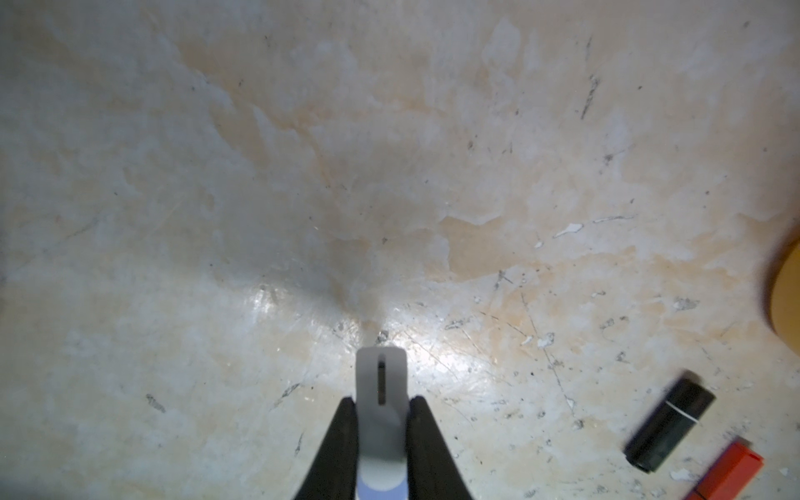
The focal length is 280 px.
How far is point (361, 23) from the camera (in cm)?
11.0
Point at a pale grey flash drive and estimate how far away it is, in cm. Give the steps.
Location: (382, 389)
Edge pixels: (358, 423), (406, 423)
Apparent span = 406 − 358 = 48 px
Real span ≈ 1.4 cm
Distance from the camera = focal length × real span ÷ apparent span = 280 × 1.4 ÷ 48 = 8.2 cm
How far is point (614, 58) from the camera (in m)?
0.120
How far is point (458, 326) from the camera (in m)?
0.141
